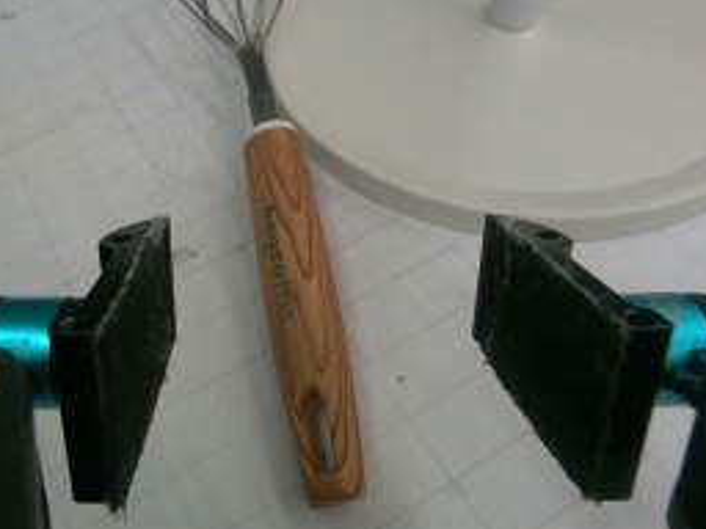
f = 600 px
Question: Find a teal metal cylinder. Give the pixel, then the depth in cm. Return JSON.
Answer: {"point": [12, 323], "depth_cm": 7.2}

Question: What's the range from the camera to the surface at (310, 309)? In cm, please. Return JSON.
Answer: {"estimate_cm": 17.1}

